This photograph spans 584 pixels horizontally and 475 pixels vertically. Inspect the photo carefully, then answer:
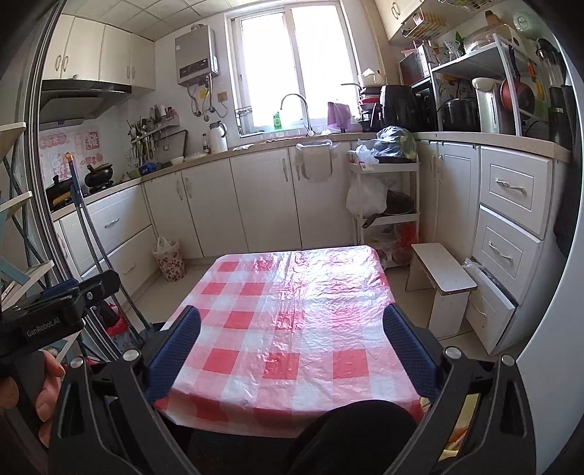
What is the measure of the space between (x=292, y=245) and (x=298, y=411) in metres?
1.26

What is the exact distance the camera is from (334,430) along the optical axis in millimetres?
171

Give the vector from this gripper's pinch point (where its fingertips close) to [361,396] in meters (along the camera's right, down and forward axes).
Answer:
(0.094, 0.172, 0.116)

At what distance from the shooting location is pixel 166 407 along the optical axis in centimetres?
26.2

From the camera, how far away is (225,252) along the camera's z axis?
1558mm

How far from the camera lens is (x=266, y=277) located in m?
0.58

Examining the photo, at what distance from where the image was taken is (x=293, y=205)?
4.497ft

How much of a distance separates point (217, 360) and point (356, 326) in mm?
259

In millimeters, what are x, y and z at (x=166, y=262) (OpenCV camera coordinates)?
(-880, 124, 1400)

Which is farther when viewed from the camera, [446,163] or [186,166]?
[186,166]

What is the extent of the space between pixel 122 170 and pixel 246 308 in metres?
2.05

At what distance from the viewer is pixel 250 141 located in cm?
171.7

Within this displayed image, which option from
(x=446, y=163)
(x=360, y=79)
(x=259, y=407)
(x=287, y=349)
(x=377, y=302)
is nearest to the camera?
(x=259, y=407)

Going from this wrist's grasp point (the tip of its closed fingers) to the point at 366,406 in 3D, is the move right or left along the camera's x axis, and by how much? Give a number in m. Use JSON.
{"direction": "right", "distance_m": 0.080}

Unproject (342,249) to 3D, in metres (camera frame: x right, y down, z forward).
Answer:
(0.152, 0.014, 0.661)

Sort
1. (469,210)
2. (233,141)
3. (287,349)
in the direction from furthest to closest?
(233,141), (469,210), (287,349)

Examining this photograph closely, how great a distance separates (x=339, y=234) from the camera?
1.40 m

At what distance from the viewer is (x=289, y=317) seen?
1.422 feet

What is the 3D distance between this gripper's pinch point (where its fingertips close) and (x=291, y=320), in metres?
0.32

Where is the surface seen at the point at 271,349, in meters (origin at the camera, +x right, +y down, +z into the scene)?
(-0.037, 0.183, 0.361)

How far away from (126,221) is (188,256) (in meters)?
0.56

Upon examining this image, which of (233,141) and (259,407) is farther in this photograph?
(233,141)

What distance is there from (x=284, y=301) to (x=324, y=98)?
68.40 inches

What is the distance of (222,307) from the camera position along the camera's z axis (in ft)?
1.59

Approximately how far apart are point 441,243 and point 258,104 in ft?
5.65

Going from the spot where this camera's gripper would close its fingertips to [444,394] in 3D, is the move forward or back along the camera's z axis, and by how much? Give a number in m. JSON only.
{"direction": "back", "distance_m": 0.083}

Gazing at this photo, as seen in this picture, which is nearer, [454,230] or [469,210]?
[469,210]
